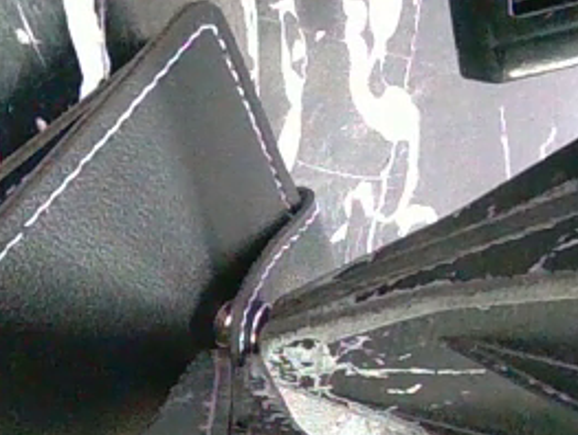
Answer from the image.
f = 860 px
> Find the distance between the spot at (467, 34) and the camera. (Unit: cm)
16.3 centimetres.
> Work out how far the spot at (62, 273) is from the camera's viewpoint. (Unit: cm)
11.4 centimetres.
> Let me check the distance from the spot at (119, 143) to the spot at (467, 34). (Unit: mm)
76 millimetres.
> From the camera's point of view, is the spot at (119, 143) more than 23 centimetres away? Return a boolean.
False
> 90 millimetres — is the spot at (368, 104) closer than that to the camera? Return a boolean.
False
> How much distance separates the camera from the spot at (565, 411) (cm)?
12.1 centimetres.
